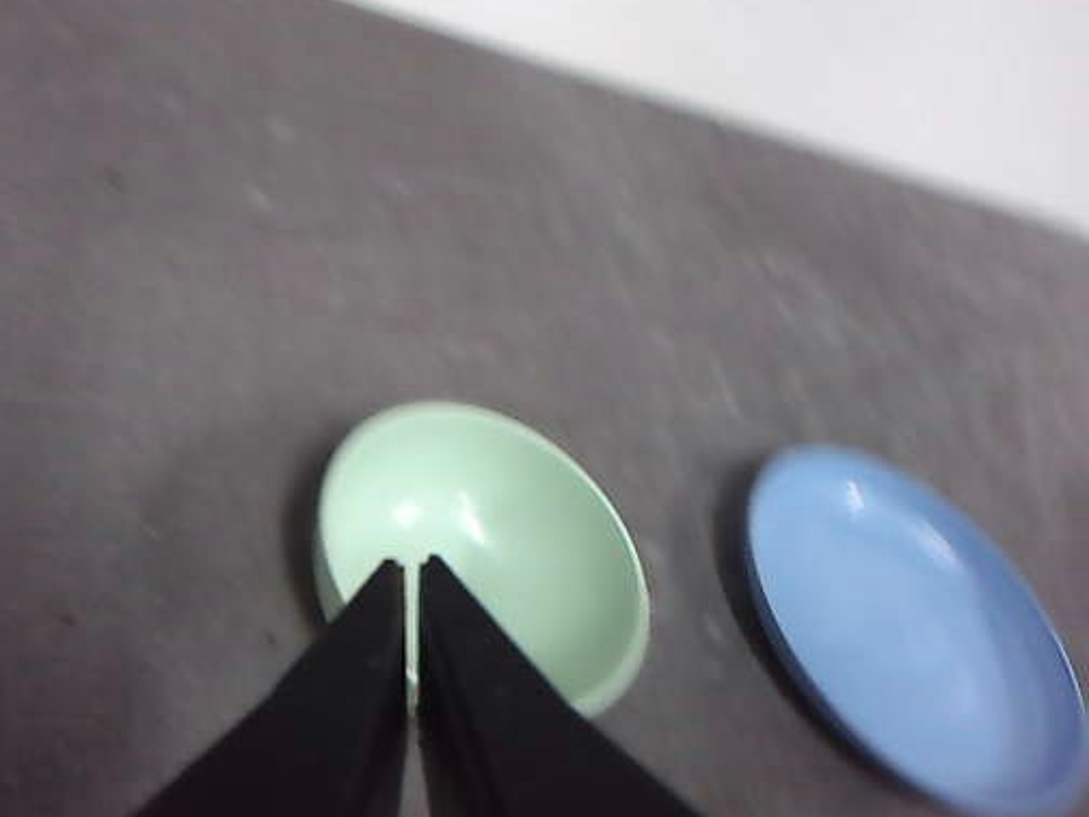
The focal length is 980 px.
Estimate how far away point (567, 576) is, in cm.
41.3
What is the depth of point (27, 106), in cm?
50.9
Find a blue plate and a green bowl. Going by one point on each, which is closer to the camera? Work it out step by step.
Blue plate: pixel (899, 614), depth ≈ 52.6 cm
Green bowl: pixel (433, 478), depth ≈ 42.0 cm
Comparison: 42.0 < 52.6
Closer: green bowl
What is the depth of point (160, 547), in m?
0.376
